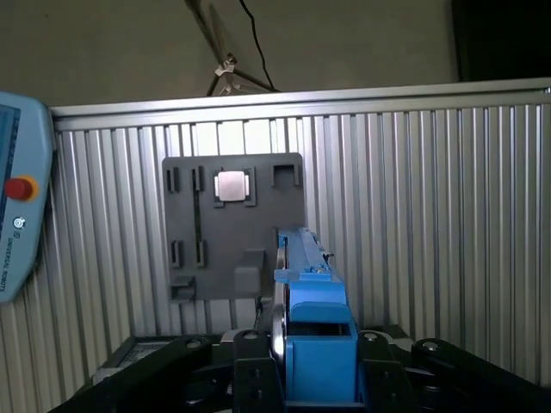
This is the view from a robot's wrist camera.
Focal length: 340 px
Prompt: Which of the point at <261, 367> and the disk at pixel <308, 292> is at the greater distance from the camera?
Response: The disk at pixel <308, 292>.

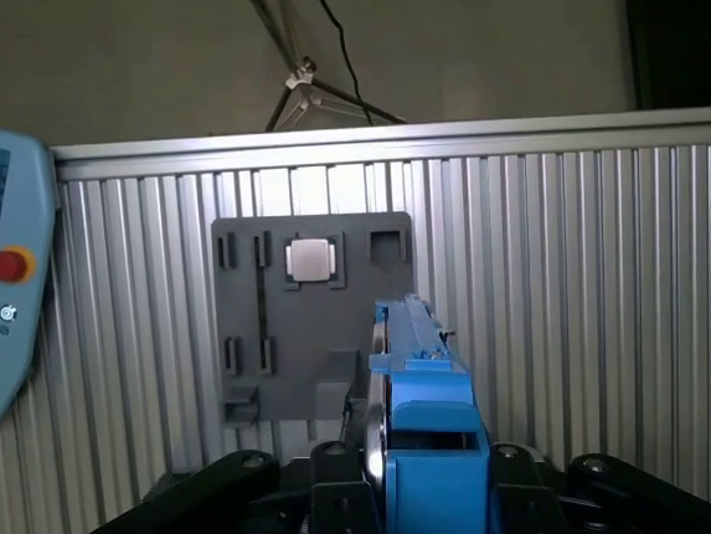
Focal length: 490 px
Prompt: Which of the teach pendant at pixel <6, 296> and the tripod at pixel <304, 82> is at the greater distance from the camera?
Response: The tripod.

